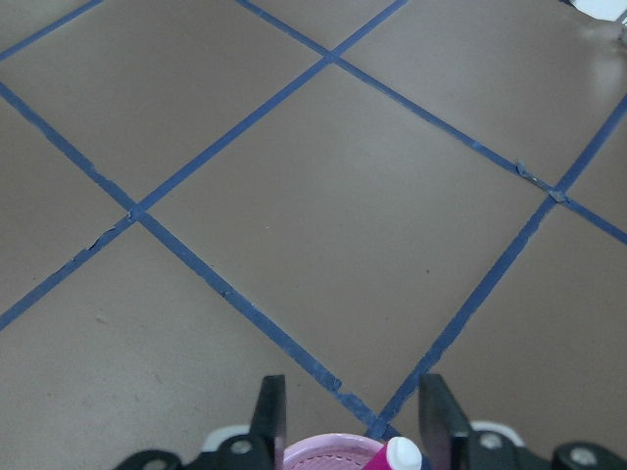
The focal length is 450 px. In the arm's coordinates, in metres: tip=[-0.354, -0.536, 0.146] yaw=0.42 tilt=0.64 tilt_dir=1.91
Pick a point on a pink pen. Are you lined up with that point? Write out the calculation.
Pink pen: pixel (399, 454)
Going straight down, the gripper lands at: (336, 426)
Gap right in the picture ≈ 0.021 m
Gap up in the picture ≈ -0.016 m
Picture right, in the arm's axes = (cos(yaw), sin(yaw)) = (cos(0.42), sin(0.42)) = (0.913, 0.408)
Picture up, in the arm's axes = (-sin(yaw), cos(yaw)) = (-0.408, 0.913)
Move = gap right · picture right + gap up · picture up = 0.021 · (0.913, 0.408) + (-0.016) · (-0.408, 0.913) = (0.026, -0.006) m
Goal = tip + move = (-0.354, -0.536) + (0.026, -0.006) = (-0.328, -0.542) m
Length of the move = √(0.026² + (-0.006)²) = 0.027 m
Lined up (within 0.02 m)? 0.027 ≥ 0.02, so no
